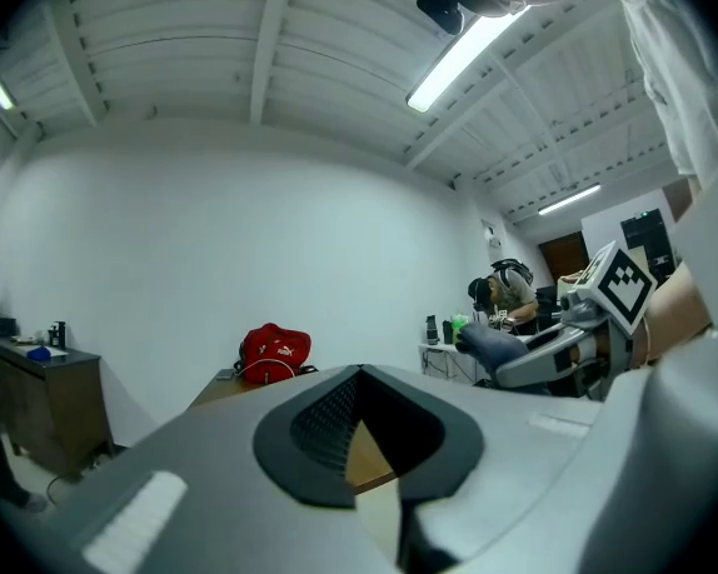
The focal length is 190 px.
Prompt: What depth would a depth sensor at the camera report for the spot at pixel (x=229, y=315)? (Unit: centimeters)
Response: 100 cm

Prompt: How far is the spot at pixel (x=415, y=168) to the spot at pixel (x=329, y=170)? (Unit: centimeters)
Response: 125 cm

Prompt: How much distance lies between the spot at pixel (x=284, y=188) and the spot at pixel (x=250, y=245), point to point? (Unit: centimeters)
Response: 53 cm

Prompt: Is the spot at pixel (x=284, y=188) more distant from the camera than 89 cm?
Response: Yes

